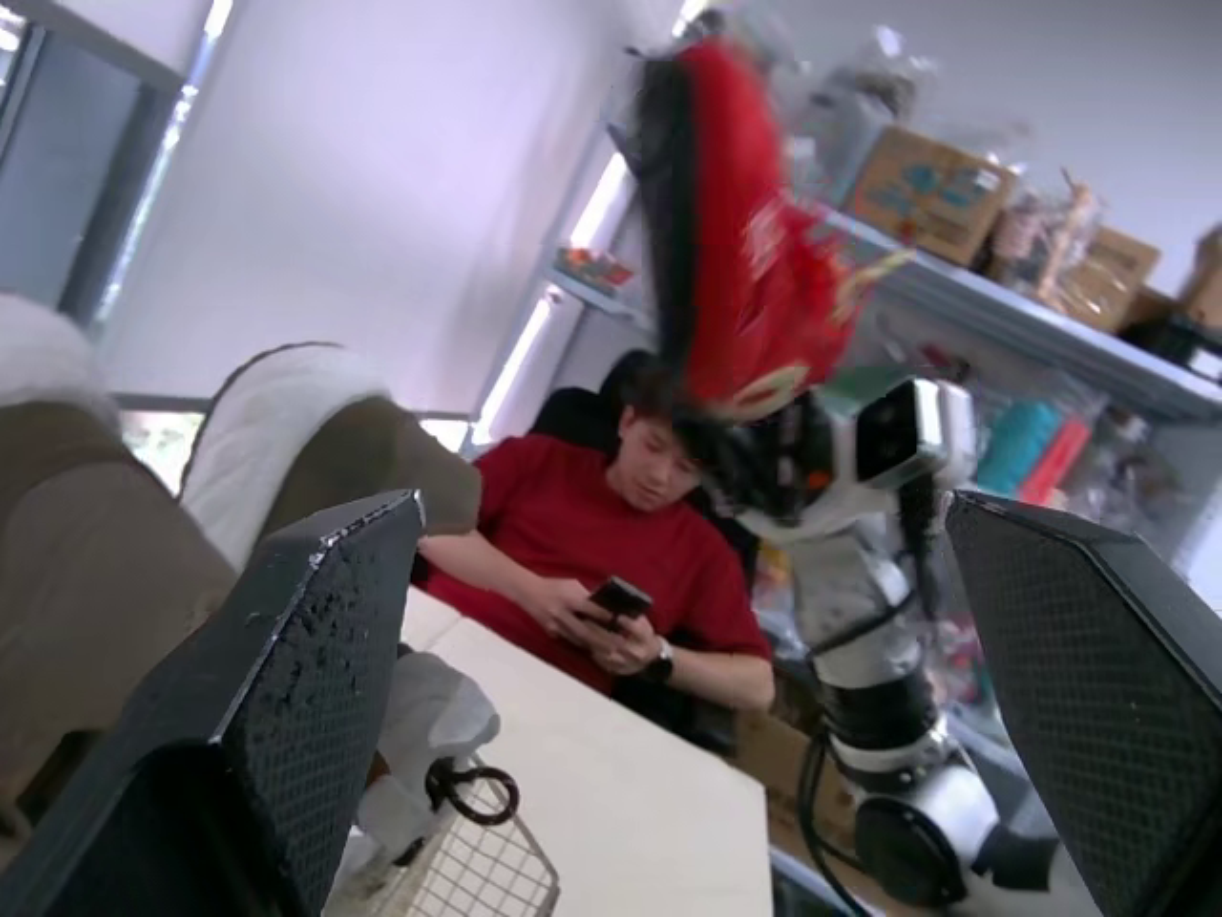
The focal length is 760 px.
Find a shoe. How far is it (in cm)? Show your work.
Position in the image: (302, 434)
Opposite edges: (183, 470), (422, 431)
Size in pixels = √((422 - 183)² + (470 - 431)²) = 242 px
True size ≈ 9.2 cm
Depth = focal length · true size / size in pixels = 760 · 9.2 / 242 = 28.9 cm
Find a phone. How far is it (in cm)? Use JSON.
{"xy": [617, 597], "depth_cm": 102.2}
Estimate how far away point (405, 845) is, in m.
0.303
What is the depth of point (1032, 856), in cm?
37.2
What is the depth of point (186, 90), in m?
0.951
